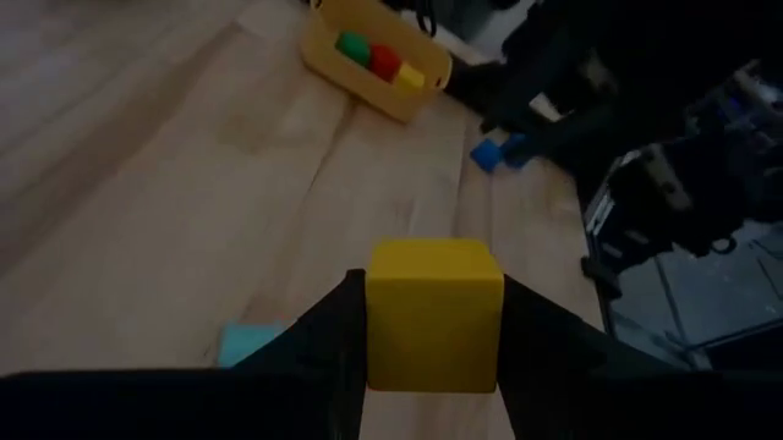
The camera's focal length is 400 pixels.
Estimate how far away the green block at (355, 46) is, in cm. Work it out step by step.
True span: about 3.7 cm
Edge pixels: (339, 35), (369, 56)
Span in the image = sqrt((369 - 339)^2 + (56 - 35)^2) = 37 px
Distance from the camera = focal length * true span / span in the image = 400 * 3.7 / 37 = 40.0 cm
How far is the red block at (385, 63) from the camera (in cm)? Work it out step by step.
True span: about 3.2 cm
Edge pixels: (371, 56), (397, 69)
Span in the image = sqrt((397 - 371)^2 + (69 - 56)^2) = 29 px
Distance from the camera = focal length * true span / span in the image = 400 * 3.2 / 29 = 44.1 cm
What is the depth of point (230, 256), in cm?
25.4
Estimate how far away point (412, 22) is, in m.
0.533
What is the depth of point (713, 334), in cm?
230.1
